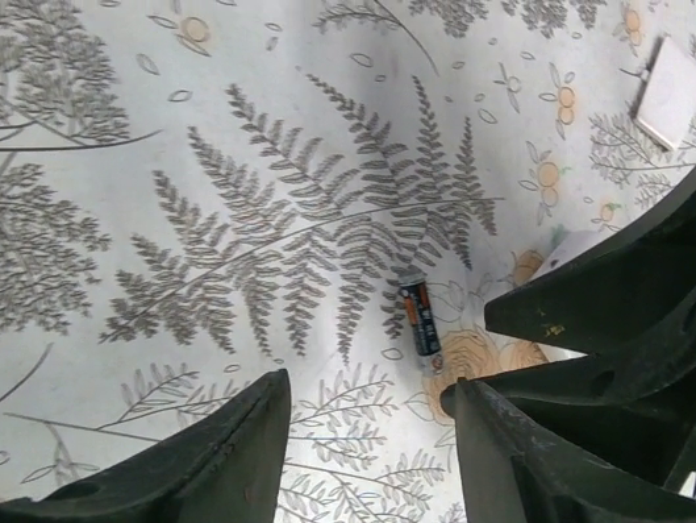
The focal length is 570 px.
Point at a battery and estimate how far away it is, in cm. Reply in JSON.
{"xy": [412, 279], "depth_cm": 22.3}
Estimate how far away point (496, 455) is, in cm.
9.7
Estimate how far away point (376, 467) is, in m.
0.222
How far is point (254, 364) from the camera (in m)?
0.195
